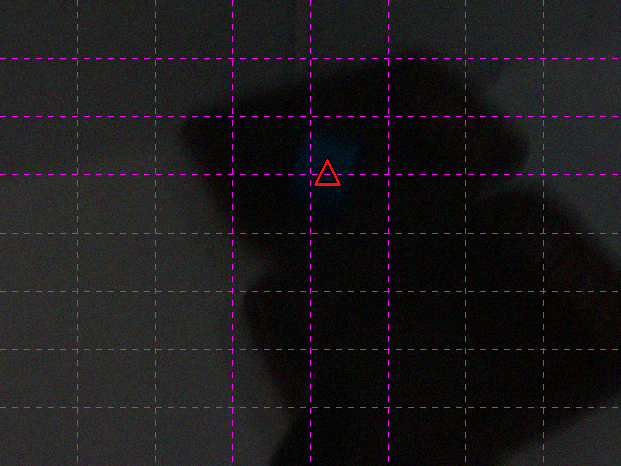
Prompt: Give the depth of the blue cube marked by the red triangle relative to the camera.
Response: approximately 52.4 centimeters

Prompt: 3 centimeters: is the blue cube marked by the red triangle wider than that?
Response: yes

